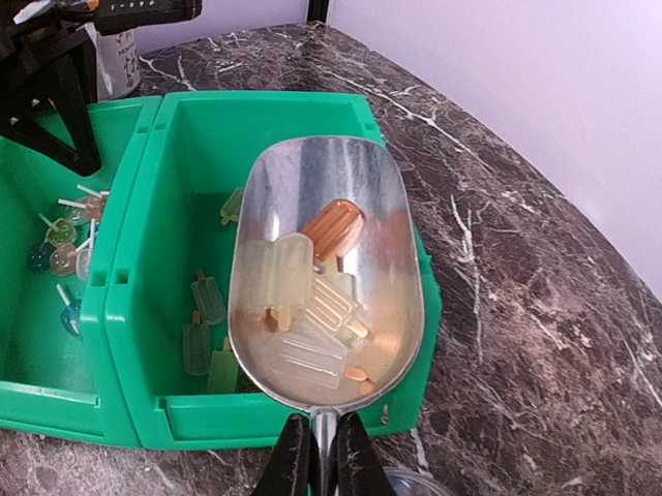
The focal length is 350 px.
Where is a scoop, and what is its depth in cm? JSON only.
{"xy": [302, 175], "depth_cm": 13.0}
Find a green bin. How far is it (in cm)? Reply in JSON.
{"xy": [208, 136], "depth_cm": 19.9}
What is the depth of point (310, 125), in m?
0.205
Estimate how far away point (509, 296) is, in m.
0.273
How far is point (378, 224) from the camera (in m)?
0.118
